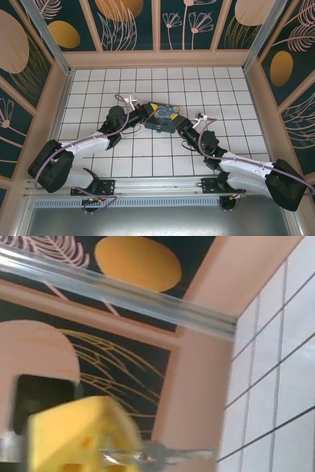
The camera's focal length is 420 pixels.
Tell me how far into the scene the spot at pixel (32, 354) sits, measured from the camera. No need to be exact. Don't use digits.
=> Eighty-three centimetres
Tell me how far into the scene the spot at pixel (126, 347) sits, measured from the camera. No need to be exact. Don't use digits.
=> Eighty-eight centimetres
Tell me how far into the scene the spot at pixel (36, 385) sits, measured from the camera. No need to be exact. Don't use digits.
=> Twenty-six centimetres
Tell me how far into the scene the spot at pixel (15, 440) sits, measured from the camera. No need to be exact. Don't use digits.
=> Twenty-four centimetres
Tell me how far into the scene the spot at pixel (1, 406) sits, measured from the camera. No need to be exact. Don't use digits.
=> Seventy-seven centimetres
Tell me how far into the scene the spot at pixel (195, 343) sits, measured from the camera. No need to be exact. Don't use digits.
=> Ninety-two centimetres
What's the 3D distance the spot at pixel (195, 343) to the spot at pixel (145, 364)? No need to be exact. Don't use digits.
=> Twelve centimetres
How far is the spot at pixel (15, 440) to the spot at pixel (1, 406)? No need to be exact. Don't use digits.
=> Fifty-eight centimetres
